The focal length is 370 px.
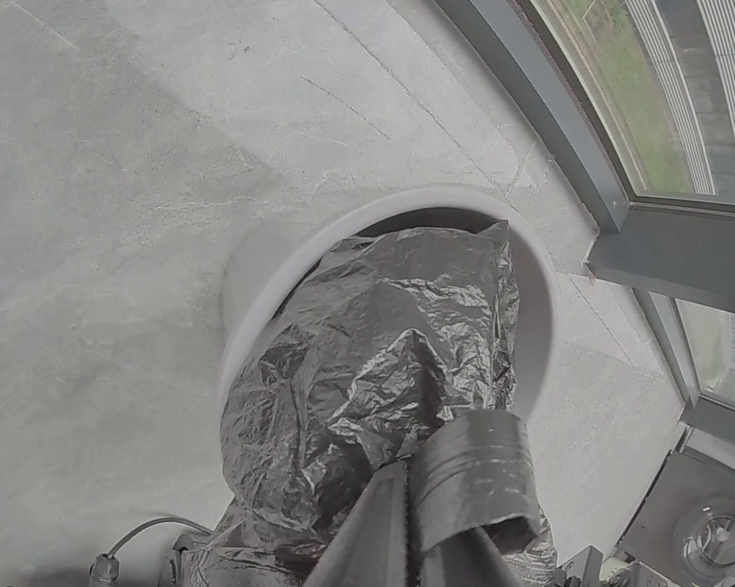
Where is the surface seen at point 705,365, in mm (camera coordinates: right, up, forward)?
(1277, -291, 1057)

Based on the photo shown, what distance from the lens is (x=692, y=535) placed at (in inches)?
45.78

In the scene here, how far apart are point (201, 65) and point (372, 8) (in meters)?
0.202

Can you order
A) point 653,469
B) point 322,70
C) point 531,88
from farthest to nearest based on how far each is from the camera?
point 653,469, point 531,88, point 322,70

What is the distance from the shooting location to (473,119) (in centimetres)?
45.1

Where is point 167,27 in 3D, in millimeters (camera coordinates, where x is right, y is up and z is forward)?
(-194, 245, 278)

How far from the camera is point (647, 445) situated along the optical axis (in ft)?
3.887

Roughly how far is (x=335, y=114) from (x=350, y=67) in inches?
2.24

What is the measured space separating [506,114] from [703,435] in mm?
2068

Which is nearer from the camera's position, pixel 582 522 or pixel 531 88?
pixel 531 88

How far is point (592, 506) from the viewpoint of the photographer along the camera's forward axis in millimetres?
1037

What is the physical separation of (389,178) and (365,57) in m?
0.143

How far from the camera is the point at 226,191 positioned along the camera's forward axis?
346 millimetres

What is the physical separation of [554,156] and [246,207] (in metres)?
0.479

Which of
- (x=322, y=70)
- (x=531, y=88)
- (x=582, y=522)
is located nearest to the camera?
(x=322, y=70)

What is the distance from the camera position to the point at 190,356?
36.7 centimetres

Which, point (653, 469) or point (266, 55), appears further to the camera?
point (653, 469)

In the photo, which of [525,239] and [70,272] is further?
[70,272]

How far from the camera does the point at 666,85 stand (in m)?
0.361

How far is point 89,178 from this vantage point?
285 mm

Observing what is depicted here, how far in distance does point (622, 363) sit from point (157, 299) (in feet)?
3.362

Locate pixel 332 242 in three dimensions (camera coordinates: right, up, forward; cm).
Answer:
(-1.5, 2.1, 15.1)

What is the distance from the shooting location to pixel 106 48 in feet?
0.851
